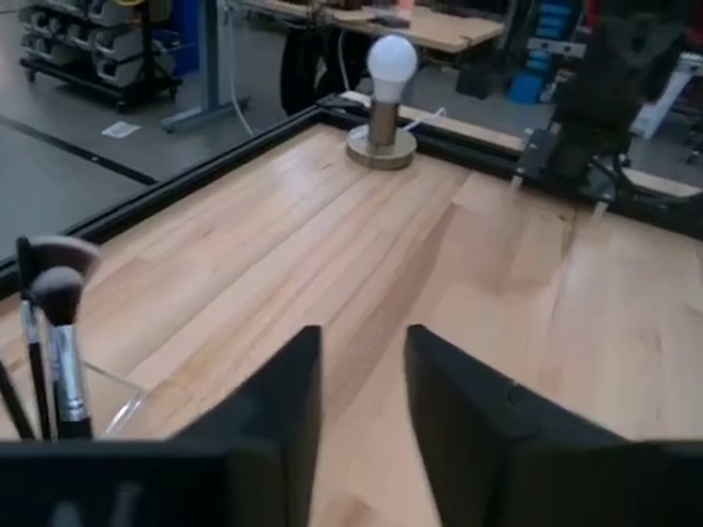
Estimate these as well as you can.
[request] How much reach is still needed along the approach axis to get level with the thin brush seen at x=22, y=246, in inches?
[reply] About 4.6 inches along the axis.
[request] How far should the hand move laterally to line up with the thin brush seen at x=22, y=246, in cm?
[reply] Best guess: 15.2 centimeters to the left.
